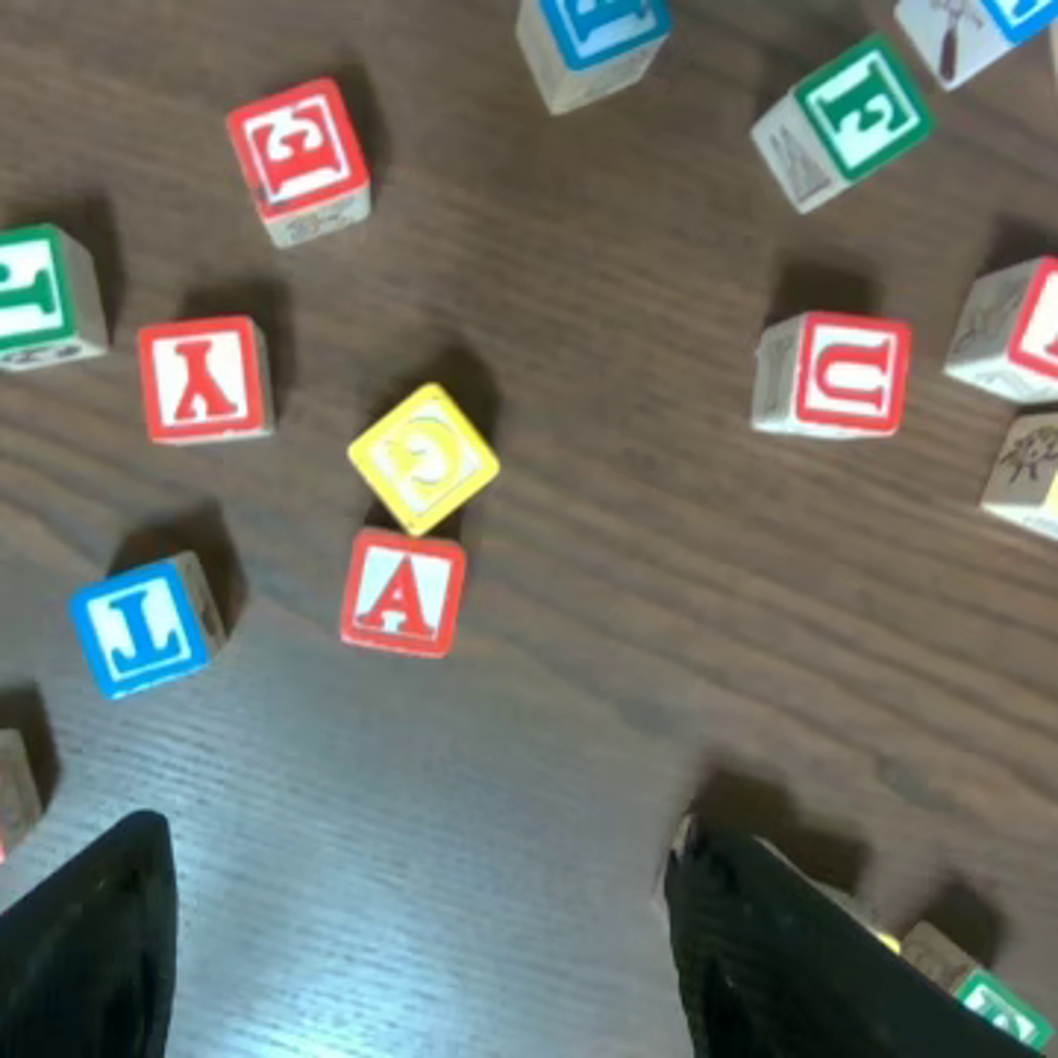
Would turning the camera to the left make the blue block at pixel [133, 612] drift toward the edge of the frame?
1: no
2: yes
Answer: 1: no
To find the blue block at pixel [133, 612] in a copy of this photo rotated 180 degrees, should you look on the right or left?
1: left
2: right
Answer: 2: right
